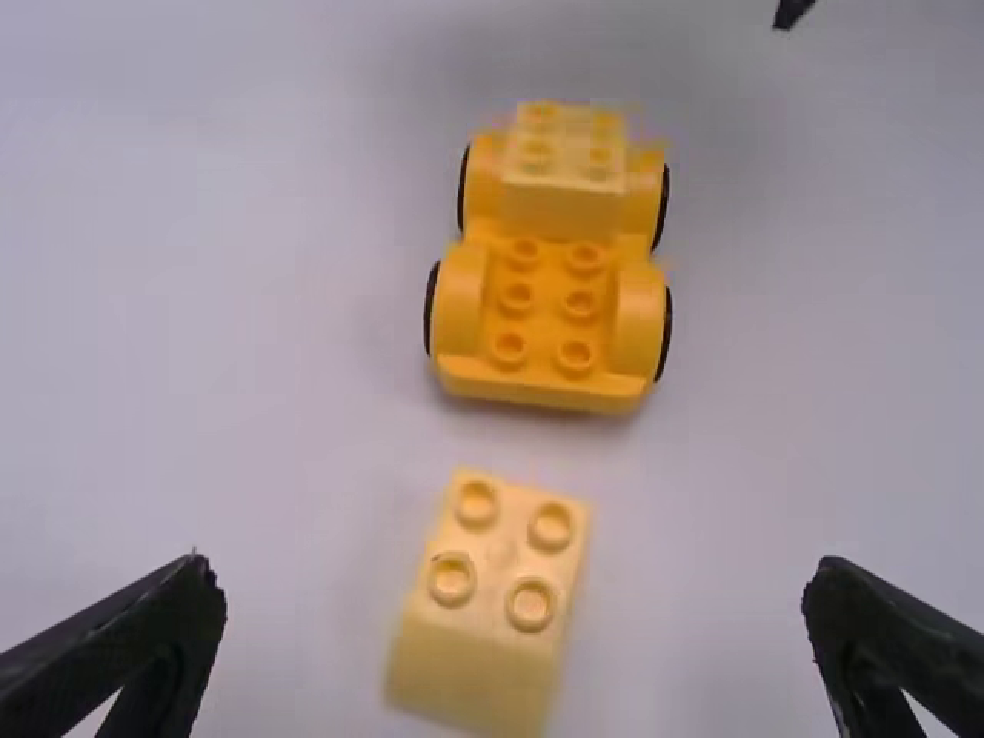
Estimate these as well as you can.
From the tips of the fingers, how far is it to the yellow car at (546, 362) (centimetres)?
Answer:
6.3 centimetres
